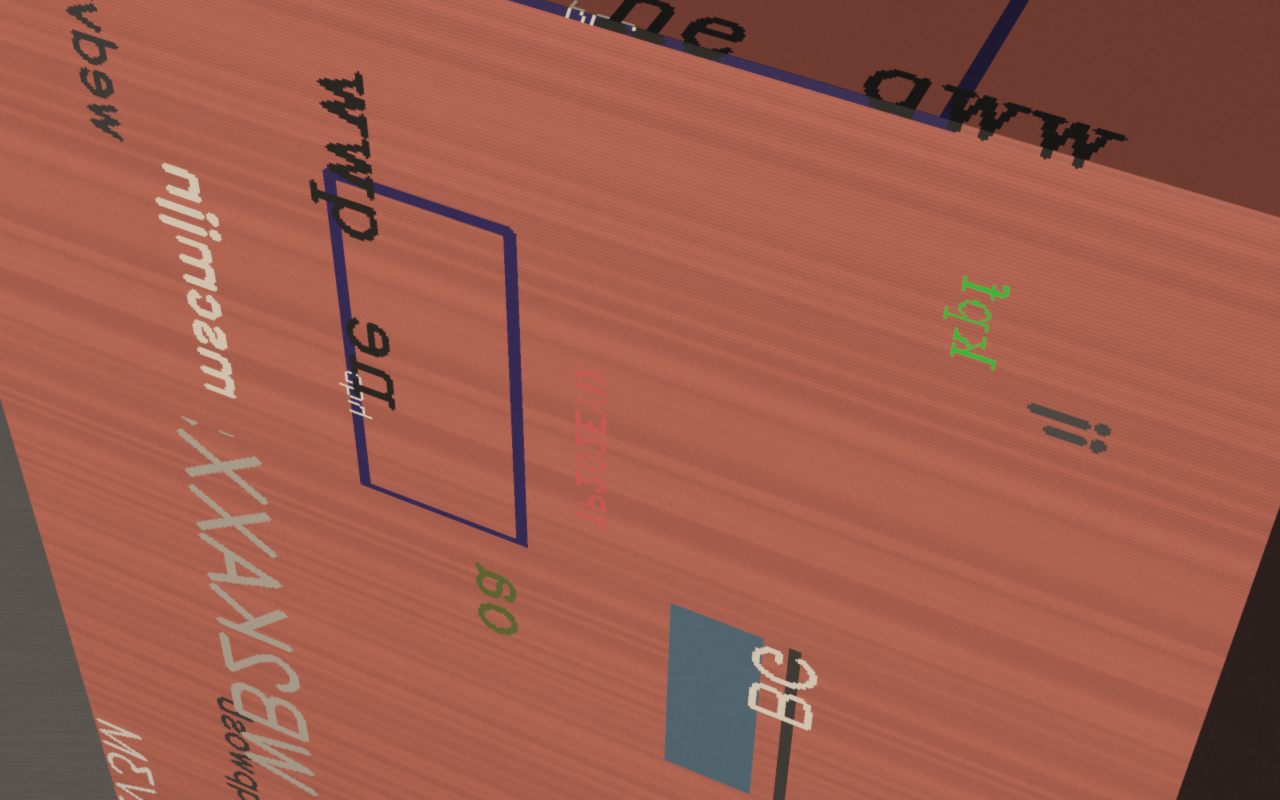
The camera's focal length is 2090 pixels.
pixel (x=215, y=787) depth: 16.0 inches.
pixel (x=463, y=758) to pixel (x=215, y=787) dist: 2.9 inches.
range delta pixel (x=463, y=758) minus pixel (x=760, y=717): 1.8 inches.
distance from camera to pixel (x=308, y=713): 14.6 inches.
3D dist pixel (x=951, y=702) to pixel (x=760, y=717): 1.3 inches.
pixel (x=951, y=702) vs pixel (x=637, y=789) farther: Pixel (x=637, y=789).
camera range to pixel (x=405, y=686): 13.8 inches.
